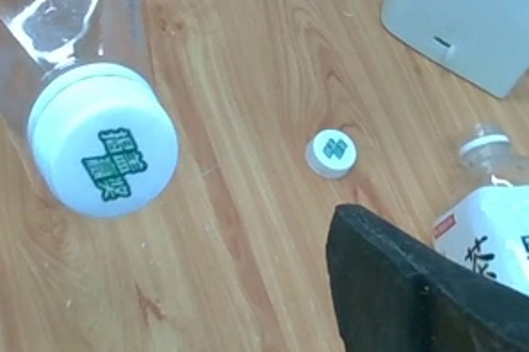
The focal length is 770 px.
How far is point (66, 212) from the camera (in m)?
0.439
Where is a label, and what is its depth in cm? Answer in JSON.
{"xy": [528, 235], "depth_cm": 41.1}
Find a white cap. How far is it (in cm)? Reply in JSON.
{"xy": [104, 141], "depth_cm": 15.7}
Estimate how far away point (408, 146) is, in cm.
51.0
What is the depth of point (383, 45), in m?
0.548
